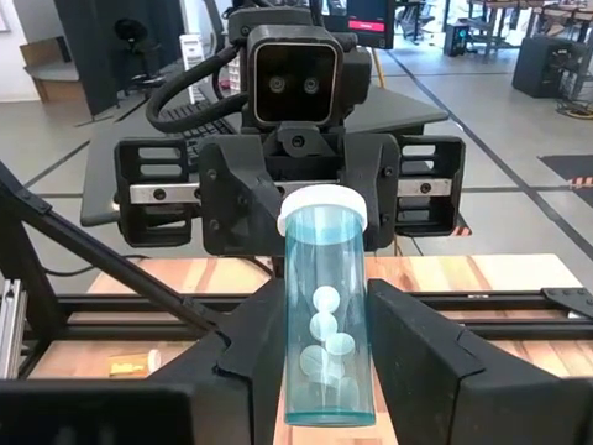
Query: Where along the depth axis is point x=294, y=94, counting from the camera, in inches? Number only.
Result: 8.6
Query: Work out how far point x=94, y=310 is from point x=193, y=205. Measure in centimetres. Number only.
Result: 45.8
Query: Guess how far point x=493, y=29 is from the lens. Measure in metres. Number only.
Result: 5.418
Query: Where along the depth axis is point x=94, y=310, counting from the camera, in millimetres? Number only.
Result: 581
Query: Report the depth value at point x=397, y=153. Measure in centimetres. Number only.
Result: 20.3
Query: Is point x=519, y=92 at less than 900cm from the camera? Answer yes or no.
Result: yes
